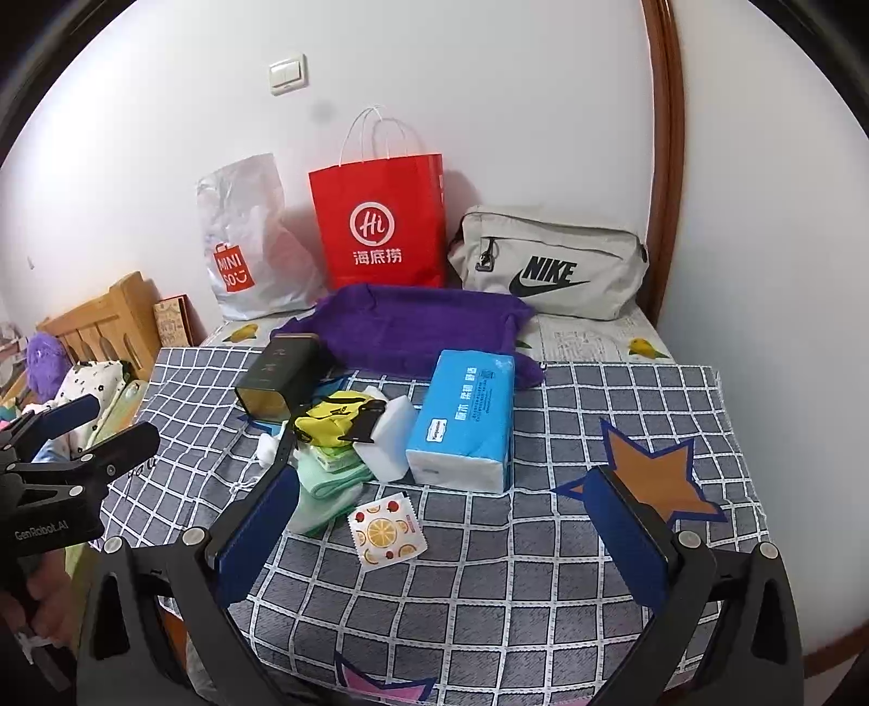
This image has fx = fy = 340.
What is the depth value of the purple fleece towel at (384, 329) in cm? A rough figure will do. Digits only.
54
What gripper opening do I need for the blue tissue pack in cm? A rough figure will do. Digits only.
9
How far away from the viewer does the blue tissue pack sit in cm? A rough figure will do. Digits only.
29
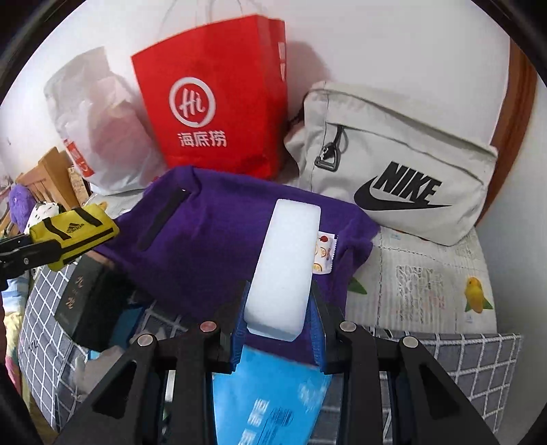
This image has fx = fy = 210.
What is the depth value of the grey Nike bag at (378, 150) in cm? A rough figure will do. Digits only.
23
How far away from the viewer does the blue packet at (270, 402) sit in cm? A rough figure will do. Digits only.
12
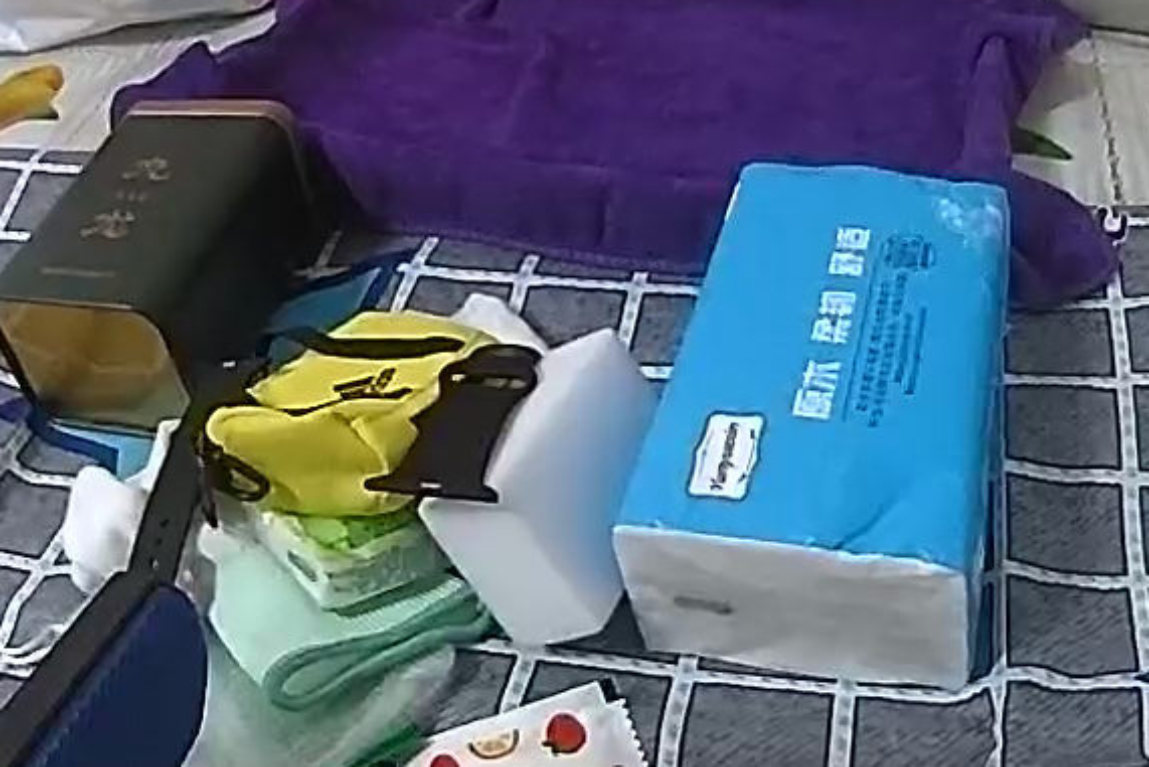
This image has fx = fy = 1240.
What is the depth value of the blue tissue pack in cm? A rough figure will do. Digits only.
29
